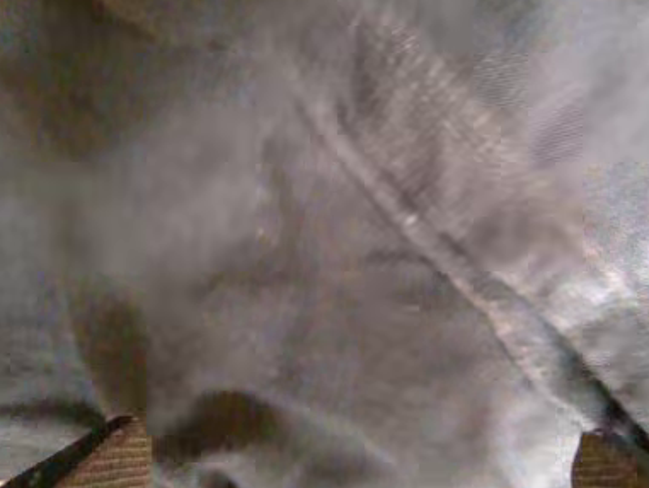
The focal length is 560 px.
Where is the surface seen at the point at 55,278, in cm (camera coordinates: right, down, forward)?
(-5.5, 0.7, 11.7)

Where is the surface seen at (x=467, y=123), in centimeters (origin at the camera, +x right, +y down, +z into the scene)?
(3.0, -2.5, 11.5)

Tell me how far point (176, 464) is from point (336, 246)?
66 mm

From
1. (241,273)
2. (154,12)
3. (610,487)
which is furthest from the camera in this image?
(241,273)

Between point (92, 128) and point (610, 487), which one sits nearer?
point (610, 487)

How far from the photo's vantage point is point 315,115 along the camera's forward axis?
0.111 metres

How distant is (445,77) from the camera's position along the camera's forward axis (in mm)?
111

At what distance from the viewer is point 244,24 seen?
0.338 ft

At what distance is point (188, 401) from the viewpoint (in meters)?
0.132

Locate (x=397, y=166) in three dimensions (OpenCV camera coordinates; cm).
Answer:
(1.6, -1.6, 11.7)

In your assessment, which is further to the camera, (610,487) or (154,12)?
(154,12)

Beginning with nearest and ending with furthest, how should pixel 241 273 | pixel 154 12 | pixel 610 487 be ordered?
1. pixel 610 487
2. pixel 154 12
3. pixel 241 273

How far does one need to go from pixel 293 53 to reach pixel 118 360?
0.250 ft

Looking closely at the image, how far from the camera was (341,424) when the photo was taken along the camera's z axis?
0.140 meters

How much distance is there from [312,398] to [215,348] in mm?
27

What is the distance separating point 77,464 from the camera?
0.247ft

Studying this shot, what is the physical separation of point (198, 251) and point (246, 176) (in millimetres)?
19

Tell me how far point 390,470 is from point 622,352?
0.229 feet

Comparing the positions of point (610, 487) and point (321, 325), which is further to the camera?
point (321, 325)

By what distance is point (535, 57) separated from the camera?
11.2cm

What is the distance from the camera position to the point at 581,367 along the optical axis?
0.143 meters

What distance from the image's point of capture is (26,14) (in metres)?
0.098

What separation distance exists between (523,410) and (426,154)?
0.255 ft
